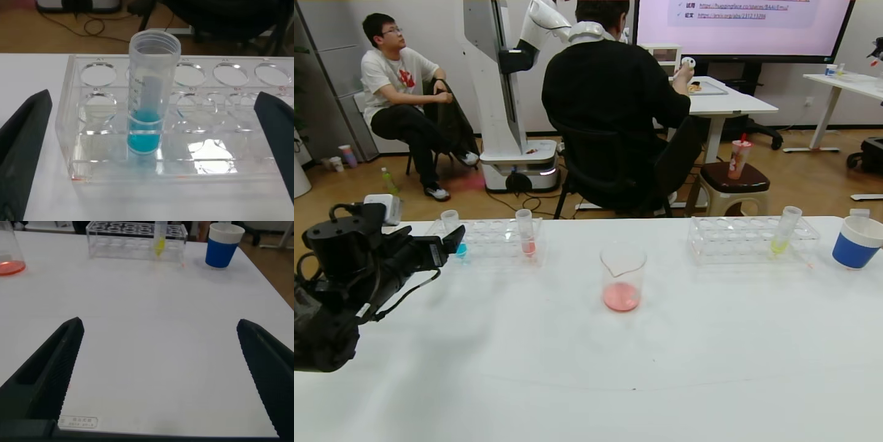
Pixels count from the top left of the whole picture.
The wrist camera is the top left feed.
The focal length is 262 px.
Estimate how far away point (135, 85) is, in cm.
16.1
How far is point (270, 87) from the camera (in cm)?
21.2
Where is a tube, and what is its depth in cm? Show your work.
Location: (149, 98)
Opposite edges: (128, 91), (170, 93)
Apparent size = sqrt((170 - 128)^2 + (93 - 91)^2) = 42 px
True size ≈ 2.7 cm
Distance from the camera = focal length * true size / apparent size = 262 * 2.7 / 42 = 16.8 cm
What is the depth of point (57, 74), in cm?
31.0
